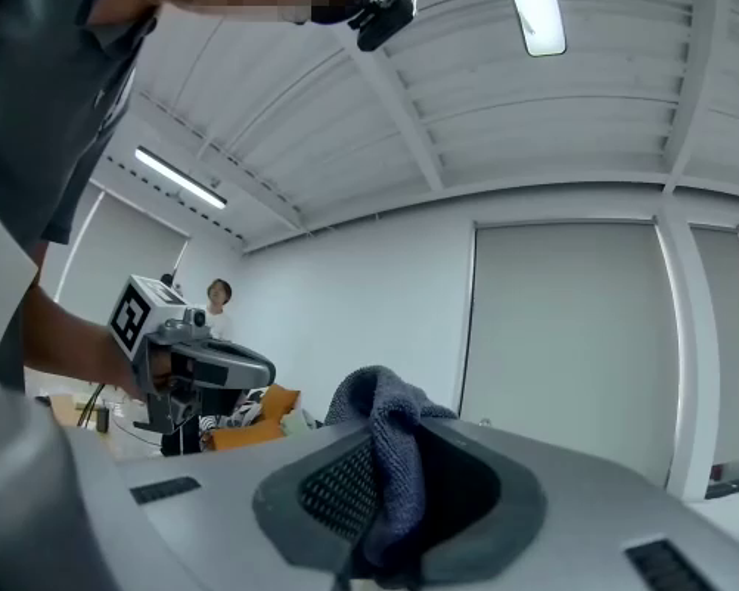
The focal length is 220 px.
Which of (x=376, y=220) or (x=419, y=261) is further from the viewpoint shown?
(x=376, y=220)

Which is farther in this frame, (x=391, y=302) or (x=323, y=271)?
(x=323, y=271)

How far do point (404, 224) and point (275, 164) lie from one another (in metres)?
1.45

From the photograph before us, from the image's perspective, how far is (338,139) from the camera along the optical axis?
166.6cm

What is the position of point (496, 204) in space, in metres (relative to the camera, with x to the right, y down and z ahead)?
(1.027, -0.779, 1.592)

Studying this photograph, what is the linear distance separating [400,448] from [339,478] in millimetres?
31

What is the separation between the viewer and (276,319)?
103.86 inches

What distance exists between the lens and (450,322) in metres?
1.45

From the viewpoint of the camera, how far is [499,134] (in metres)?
1.23

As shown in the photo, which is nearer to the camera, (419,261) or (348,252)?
(419,261)

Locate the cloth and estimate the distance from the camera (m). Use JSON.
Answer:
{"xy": [393, 469], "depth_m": 0.084}

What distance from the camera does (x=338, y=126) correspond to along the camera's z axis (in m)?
1.54

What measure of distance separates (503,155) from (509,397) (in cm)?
177.1

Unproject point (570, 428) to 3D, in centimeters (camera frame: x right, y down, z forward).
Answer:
(117.1, 79.9, 87.2)

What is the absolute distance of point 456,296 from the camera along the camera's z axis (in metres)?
1.50

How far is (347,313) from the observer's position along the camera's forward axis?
2024 mm

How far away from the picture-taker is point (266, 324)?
2.73 meters

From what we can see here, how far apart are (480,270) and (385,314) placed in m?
0.84
